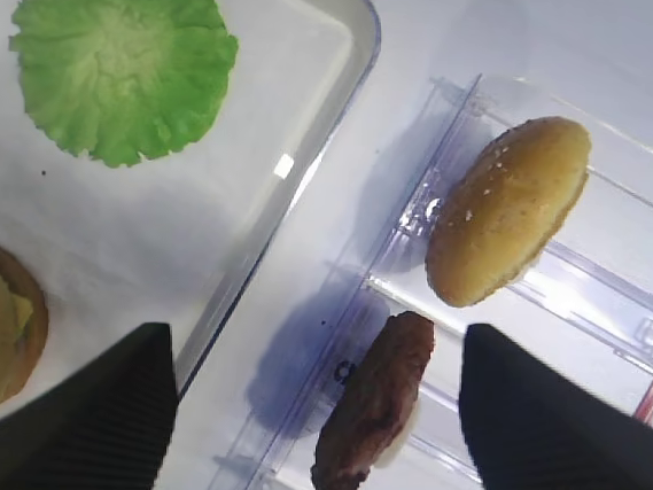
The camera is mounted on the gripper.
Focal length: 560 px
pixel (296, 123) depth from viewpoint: 12.0 in
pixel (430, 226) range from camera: 12.2 in
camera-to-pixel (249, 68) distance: 12.0 in
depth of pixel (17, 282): 11.3 in
